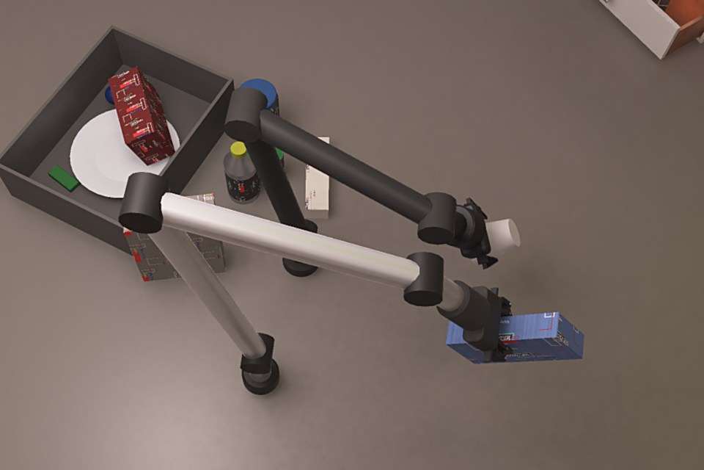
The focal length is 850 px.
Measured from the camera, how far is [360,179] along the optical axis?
1.28 metres

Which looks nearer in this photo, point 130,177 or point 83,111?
point 130,177

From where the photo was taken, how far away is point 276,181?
140.5 cm

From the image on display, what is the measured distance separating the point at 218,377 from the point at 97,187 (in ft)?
1.57

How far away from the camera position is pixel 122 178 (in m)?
1.76

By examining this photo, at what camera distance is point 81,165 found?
5.772 ft

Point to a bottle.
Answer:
[240,175]

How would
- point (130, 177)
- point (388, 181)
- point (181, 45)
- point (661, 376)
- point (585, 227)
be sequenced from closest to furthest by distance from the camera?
point (130, 177)
point (388, 181)
point (661, 376)
point (585, 227)
point (181, 45)

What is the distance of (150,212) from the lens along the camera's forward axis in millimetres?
1001

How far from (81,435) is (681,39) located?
155.2cm

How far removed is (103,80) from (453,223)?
3.136 feet

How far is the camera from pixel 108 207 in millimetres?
1731

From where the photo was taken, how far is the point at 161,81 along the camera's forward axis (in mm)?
1888

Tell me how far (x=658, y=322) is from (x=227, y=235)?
994mm

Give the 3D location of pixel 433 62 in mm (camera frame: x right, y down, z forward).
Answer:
(187, -397, 1952)

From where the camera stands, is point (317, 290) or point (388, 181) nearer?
point (388, 181)

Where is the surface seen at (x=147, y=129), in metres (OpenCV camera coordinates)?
(-0.403, -0.208, 1.671)

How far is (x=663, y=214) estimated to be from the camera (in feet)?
5.86
